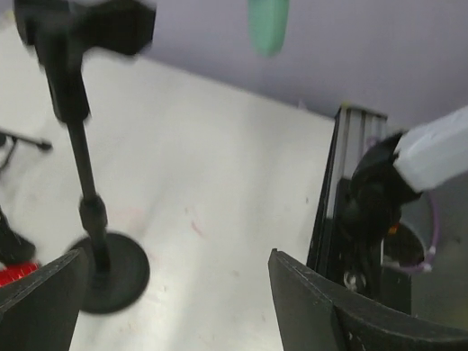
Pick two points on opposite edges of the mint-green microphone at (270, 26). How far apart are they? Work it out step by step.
Physical size ≈ 2.1 cm
Edge pixels: (249, 26), (285, 26)
Apparent size = 285 - 249 = 36 px
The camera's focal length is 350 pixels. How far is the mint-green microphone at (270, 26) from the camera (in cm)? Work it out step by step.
Distance from the camera = focal length × physical size / apparent size = 350 × 2.1 / 36 = 20.4 cm
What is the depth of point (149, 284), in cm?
45.2
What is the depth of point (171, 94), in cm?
69.7
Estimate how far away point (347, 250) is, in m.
0.497
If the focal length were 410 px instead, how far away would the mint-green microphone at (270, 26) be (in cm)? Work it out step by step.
Distance from the camera = focal length × physical size / apparent size = 410 × 2.1 / 36 = 23.9 cm
